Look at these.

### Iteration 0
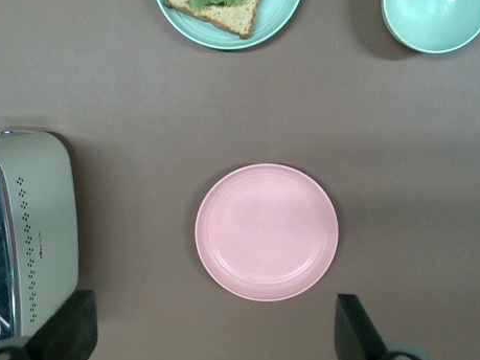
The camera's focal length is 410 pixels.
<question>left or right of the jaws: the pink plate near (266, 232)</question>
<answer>That's right.</answer>
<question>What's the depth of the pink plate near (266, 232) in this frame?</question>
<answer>Looks like 58.2 cm.</answer>

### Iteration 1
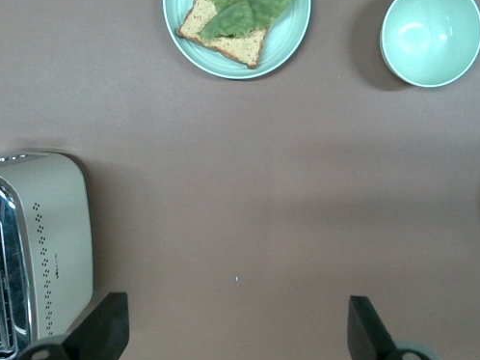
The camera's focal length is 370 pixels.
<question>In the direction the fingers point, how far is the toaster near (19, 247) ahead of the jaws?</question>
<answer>About 22.5 cm.</answer>
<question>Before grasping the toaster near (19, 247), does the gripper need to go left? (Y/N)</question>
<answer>Y</answer>
